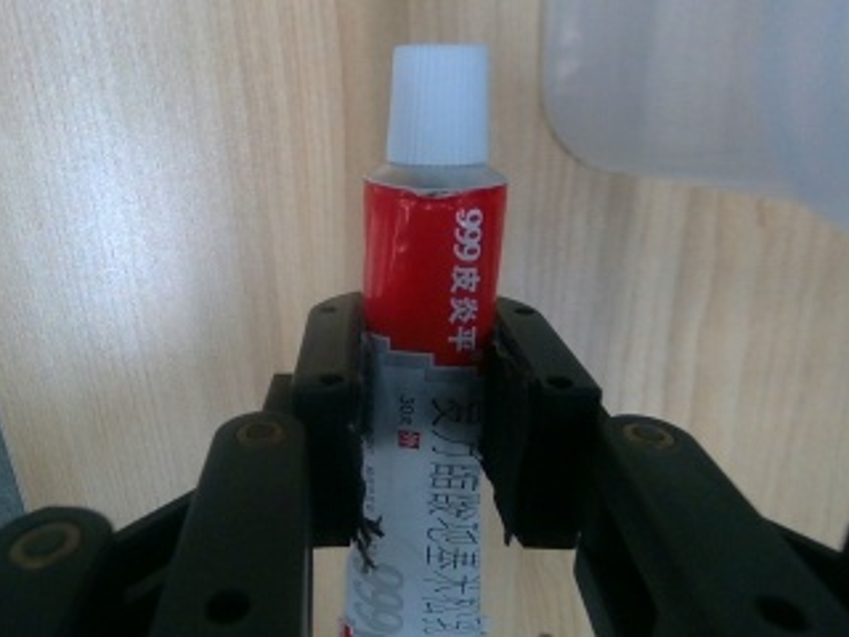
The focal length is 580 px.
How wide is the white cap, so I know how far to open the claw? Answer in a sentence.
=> The width of the white cap is 1.4 cm.
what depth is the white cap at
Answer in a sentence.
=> The white cap is at a depth of 8.2 cm.
